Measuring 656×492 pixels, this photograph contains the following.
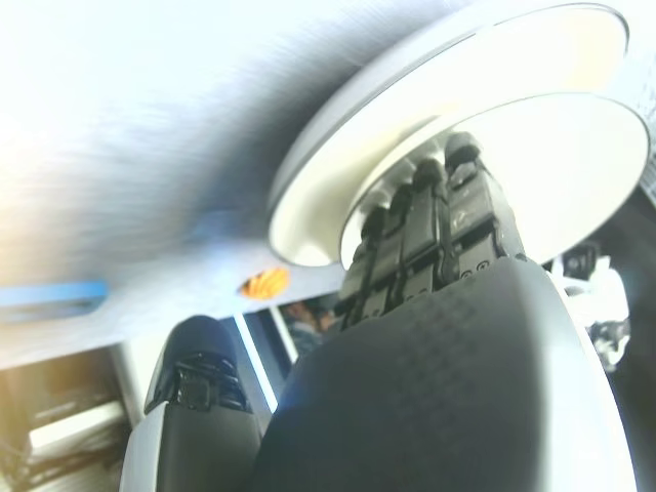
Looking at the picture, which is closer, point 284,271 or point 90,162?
point 90,162

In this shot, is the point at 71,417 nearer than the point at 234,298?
No

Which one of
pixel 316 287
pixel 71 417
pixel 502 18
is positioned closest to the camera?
pixel 502 18

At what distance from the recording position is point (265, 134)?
0.440 feet

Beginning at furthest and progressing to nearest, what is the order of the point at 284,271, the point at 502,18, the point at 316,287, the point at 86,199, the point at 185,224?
the point at 316,287 > the point at 284,271 > the point at 185,224 > the point at 86,199 > the point at 502,18

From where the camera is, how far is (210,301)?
286mm

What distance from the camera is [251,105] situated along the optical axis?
11.7 cm

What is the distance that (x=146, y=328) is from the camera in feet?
0.879

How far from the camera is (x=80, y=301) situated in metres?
0.169

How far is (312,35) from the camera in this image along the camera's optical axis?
4.09 inches

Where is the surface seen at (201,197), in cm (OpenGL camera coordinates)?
(-6.7, 2.9, -15.1)

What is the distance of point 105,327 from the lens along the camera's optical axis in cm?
22.9

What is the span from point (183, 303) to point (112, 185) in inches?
6.22

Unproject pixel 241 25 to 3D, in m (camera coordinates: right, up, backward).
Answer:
(-0.030, 0.065, -0.091)

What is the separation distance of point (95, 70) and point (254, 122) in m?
0.051

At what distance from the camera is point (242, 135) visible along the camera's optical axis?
5.07 inches

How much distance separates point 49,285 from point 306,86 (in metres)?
0.149

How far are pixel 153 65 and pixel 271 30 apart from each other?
0.034 metres

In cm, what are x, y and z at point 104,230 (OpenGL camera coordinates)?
(-10.3, 1.3, -14.0)

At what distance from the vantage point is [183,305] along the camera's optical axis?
265mm

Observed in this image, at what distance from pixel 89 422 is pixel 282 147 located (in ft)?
2.172

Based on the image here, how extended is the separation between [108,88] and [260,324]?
553 millimetres

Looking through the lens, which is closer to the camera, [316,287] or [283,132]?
[283,132]
